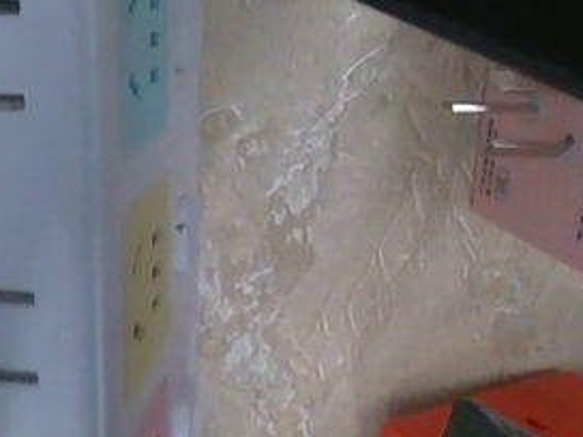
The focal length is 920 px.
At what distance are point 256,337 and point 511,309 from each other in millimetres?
70

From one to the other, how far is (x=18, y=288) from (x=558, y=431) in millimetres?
143

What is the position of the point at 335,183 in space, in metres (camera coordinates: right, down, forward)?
(0.010, -0.008, 0.227)

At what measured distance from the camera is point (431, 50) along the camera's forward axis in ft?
0.738

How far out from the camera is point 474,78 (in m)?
0.230

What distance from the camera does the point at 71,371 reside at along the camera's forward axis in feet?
0.441

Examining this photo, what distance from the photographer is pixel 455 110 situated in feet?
0.754

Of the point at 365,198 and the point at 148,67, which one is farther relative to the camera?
the point at 365,198

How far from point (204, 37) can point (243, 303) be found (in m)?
0.065

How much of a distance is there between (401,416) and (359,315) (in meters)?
0.033

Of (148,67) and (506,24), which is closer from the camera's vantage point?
(506,24)

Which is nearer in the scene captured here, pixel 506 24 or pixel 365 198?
pixel 506 24

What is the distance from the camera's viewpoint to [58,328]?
133 mm

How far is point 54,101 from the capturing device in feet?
0.406

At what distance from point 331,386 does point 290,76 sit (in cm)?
8.1

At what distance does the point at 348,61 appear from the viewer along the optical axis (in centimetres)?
22.0

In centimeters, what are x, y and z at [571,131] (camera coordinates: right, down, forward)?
(5.7, -1.8, 19.5)

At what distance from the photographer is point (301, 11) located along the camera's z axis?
0.214m

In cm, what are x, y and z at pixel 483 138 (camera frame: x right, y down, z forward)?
(4.6, -1.9, 23.1)

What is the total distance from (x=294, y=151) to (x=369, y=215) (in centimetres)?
2.6

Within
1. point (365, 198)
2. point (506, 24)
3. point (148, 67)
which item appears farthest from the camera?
point (365, 198)

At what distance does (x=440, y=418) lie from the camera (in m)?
0.232

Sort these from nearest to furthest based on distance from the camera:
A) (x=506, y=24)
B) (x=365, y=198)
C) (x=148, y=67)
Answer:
(x=506, y=24)
(x=148, y=67)
(x=365, y=198)
